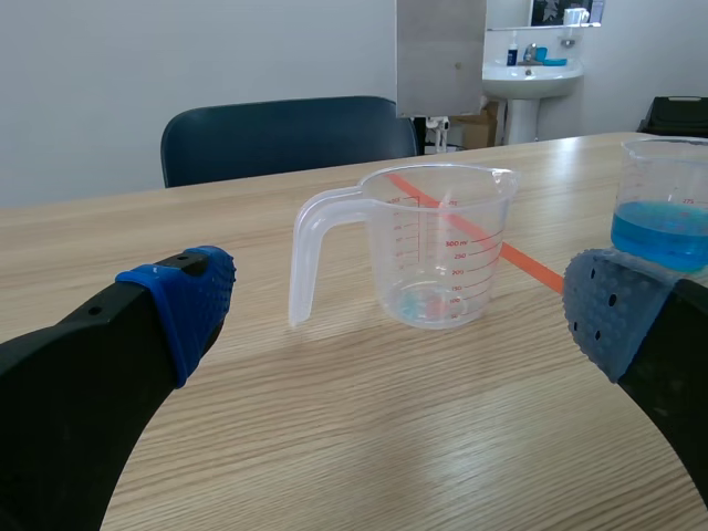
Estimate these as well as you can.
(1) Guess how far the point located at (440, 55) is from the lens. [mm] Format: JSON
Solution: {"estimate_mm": 222}
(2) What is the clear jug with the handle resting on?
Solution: The wooden table
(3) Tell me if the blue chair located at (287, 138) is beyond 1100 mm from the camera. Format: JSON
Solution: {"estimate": false}
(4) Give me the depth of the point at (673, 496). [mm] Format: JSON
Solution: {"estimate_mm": 173}
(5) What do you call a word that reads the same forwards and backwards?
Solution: It is called a palindrome.
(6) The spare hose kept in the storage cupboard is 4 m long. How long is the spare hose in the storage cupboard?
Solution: The spare hose is 4 m long.
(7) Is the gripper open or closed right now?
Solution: The gripper is open.
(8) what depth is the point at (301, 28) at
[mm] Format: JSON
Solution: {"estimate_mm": 1125}
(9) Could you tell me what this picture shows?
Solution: A robot gripper's two fingers reach over a wooden table with clear plastic measuring containers on it, with a chair and a sink in the background.
